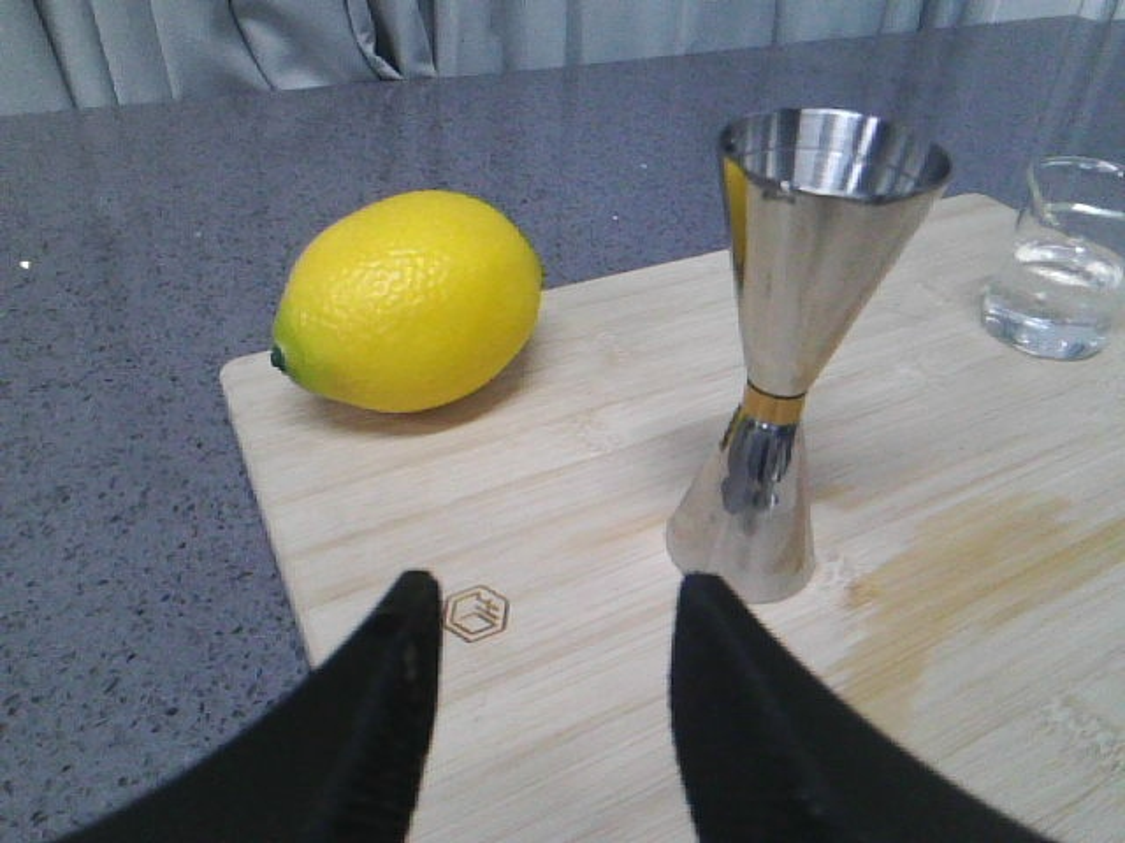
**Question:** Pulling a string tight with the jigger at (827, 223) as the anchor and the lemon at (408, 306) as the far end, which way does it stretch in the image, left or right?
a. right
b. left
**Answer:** b. left

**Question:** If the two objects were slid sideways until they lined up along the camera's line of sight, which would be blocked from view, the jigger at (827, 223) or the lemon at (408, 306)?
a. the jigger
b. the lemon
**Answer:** b. the lemon

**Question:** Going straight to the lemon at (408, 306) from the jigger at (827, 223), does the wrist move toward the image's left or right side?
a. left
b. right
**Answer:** a. left

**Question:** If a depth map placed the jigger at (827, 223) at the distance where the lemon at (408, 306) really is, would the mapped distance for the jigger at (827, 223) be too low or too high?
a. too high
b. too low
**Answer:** a. too high

